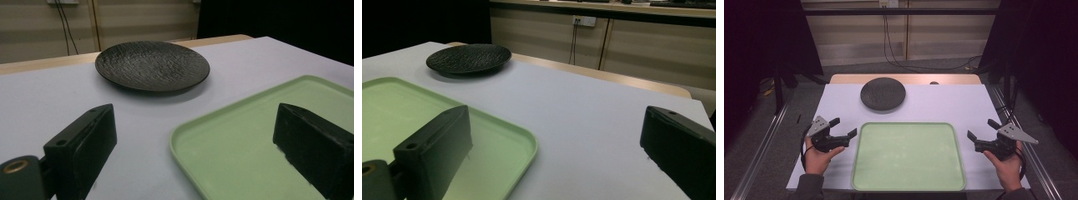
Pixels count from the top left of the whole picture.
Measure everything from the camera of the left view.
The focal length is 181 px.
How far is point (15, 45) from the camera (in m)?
1.111
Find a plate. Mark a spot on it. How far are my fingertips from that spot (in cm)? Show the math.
Where the fingertips would meet: pixel (193, 110), depth ≈ 11.2 cm
Plate: pixel (152, 65), depth ≈ 35.8 cm
Forward = object depth − fingertip depth = 35.8 − 11.2 = 24.6 cm
Right of the fingertips ≈ -5.8 cm
Down from the fingertips ≈ -7.5 cm
Total distance = √(forward² + right² + down²) = √(24.6² + (-5.8)² + (-7.5)²) = 26.4 cm
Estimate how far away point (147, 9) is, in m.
1.469
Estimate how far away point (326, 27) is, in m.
0.872
